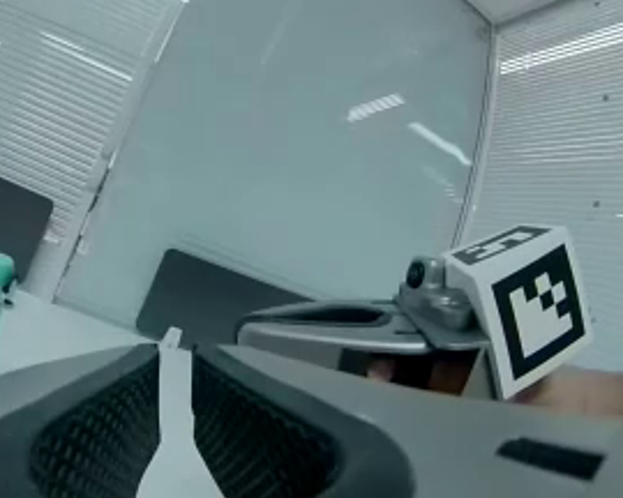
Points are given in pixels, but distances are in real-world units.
1. How far from the spot at pixel x=338, y=194 is the spot at pixel x=469, y=335?
94.0 cm.
2. What's the 3D distance the spot at pixel x=164, y=160 to the spot at pixel x=220, y=425?
83.6 cm.
3. camera to the spot at pixel x=361, y=224 distance pls
117.2 cm.
4. How far does the spot at pixel x=3, y=19 lie from the point of view of this shot?
51.5 cm.
5. What distance is the spot at pixel x=220, y=425 from the camera at?
10.2 cm.
6. Please give distance of the spot at pixel x=3, y=19 from the spot at pixel x=432, y=35.
149.5 cm.
7. Which sits in front relative to the camera, the spot at pixel x=338, y=194 or the spot at pixel x=164, y=160?
The spot at pixel x=164, y=160.
8. Could you check which is nearer to the camera, the spot at pixel x=432, y=35 or the spot at pixel x=469, y=335?
The spot at pixel x=469, y=335.
